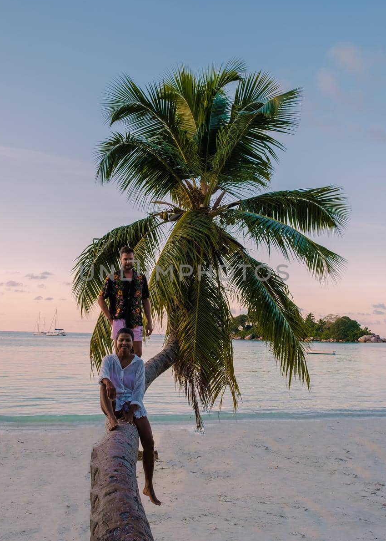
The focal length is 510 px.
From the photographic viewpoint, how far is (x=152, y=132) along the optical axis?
10.6 metres

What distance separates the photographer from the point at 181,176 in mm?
10597

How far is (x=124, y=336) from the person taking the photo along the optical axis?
519 cm

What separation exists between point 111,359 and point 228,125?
6832 millimetres

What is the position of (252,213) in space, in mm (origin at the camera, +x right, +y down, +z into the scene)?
(1069, -1024, 9242)

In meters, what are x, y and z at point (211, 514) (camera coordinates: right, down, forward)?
(0.28, 3.68, 7.74)

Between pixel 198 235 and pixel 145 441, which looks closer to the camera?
pixel 145 441

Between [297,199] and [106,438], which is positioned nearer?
[106,438]

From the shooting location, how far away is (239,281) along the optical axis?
9.47 metres

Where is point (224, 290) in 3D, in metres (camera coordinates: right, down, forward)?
(0.59, 0.37, 9.53)

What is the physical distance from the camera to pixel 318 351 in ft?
237

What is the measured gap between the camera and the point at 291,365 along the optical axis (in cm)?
881

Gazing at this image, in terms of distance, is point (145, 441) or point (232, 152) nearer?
point (145, 441)

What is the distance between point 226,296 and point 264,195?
229 cm

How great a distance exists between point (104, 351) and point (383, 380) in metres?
28.2

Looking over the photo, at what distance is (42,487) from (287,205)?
22.9 ft

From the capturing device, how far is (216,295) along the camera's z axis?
30.7 ft

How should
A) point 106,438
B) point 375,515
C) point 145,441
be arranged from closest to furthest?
1. point 106,438
2. point 145,441
3. point 375,515

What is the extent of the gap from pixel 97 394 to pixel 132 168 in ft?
51.5

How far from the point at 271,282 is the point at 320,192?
7.35ft

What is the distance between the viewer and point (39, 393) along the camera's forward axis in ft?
77.2

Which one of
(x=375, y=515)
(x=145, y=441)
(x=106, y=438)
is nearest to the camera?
(x=106, y=438)

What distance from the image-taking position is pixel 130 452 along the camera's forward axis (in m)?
4.15
